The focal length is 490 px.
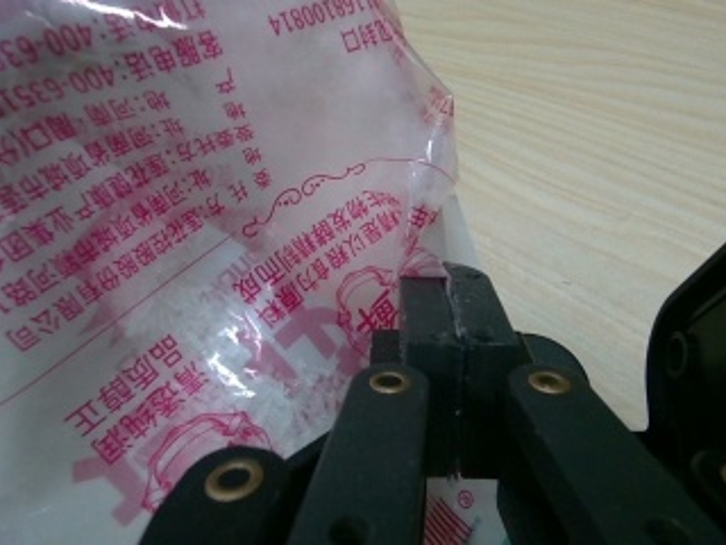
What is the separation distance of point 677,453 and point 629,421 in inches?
4.87

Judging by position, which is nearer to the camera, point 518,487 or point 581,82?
point 518,487

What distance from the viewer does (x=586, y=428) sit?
6.1cm

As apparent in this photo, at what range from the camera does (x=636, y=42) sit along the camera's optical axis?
0.279 meters

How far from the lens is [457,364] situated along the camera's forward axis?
82 millimetres

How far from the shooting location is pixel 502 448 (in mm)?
78

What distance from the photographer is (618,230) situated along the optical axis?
0.227 metres

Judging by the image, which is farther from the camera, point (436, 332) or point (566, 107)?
point (566, 107)

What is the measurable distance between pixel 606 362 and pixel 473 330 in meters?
0.146

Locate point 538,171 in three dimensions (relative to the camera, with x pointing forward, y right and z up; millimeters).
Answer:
(258, 95, 54)

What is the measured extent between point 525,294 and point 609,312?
0.037m

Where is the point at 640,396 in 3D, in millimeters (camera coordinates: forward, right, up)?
(190, 112, -50)

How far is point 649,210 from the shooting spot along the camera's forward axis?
226 mm

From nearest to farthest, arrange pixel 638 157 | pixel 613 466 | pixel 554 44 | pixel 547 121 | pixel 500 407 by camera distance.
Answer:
pixel 613 466 < pixel 500 407 < pixel 638 157 < pixel 547 121 < pixel 554 44

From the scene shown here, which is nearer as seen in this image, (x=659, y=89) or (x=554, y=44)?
(x=659, y=89)

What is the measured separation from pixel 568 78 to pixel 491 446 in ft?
0.878

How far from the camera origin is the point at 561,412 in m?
0.064

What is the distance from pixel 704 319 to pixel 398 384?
0.066 meters

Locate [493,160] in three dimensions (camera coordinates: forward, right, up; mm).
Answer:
(272, 74, 63)

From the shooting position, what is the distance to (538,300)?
0.224 m

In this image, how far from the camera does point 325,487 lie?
5.5cm

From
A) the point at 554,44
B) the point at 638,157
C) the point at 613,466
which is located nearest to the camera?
the point at 613,466

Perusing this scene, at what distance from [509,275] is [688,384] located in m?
0.140
